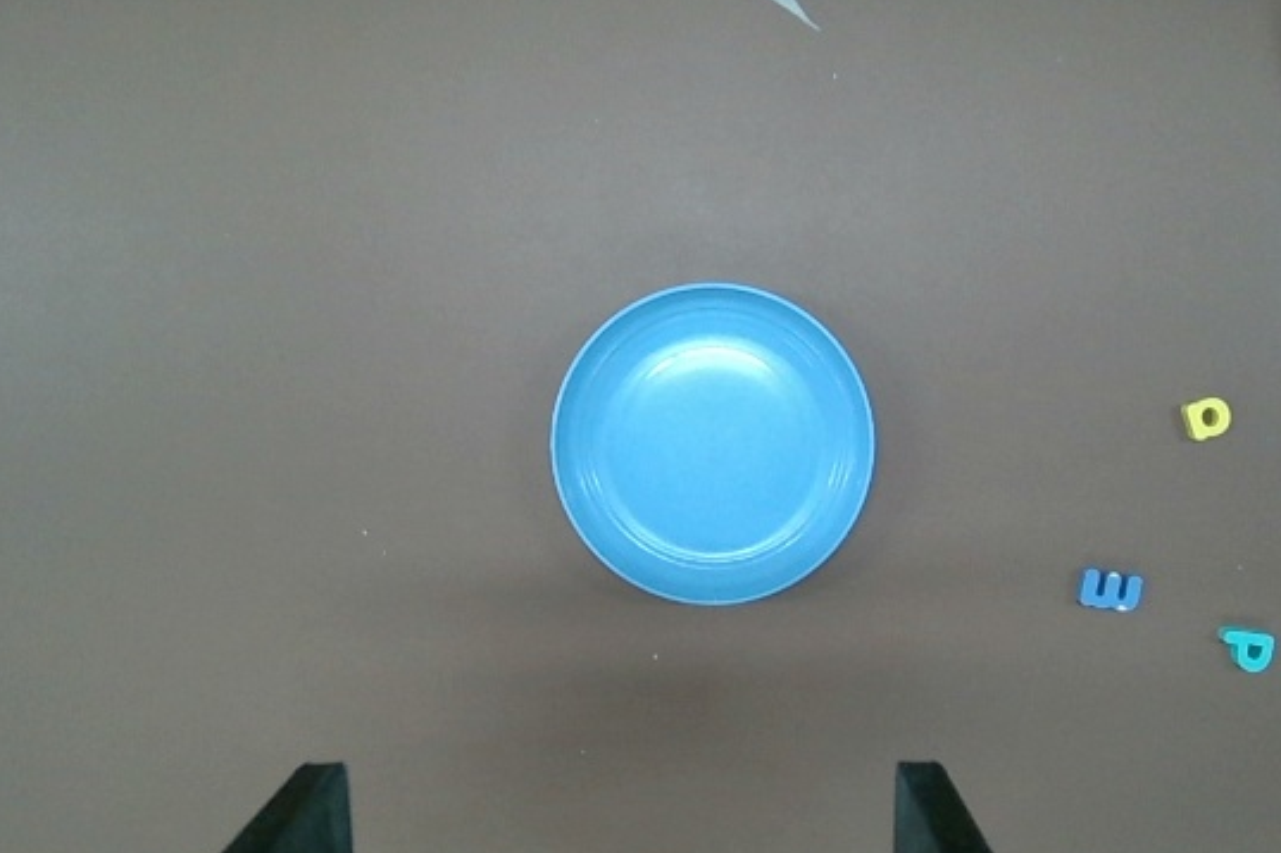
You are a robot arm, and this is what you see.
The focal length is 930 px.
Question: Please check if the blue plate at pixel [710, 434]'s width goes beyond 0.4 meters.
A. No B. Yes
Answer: A. No

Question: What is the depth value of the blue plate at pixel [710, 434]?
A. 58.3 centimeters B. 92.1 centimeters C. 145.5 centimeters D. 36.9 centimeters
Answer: A. 58.3 centimeters

